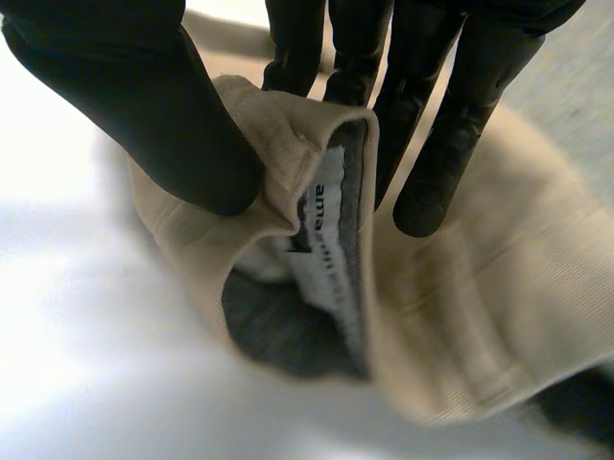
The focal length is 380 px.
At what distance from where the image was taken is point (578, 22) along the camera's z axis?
648mm

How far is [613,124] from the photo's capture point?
60.7cm

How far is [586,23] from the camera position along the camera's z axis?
63.8cm

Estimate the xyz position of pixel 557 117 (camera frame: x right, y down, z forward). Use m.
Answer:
(0.457, -0.197, 0.672)

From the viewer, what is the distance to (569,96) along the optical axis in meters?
0.657

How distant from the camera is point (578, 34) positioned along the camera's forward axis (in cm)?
64.7

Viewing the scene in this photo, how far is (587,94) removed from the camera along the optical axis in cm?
63.6

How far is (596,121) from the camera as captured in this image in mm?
625

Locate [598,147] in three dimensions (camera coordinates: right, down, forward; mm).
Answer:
(490, -133, 622)

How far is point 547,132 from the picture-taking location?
2.246ft
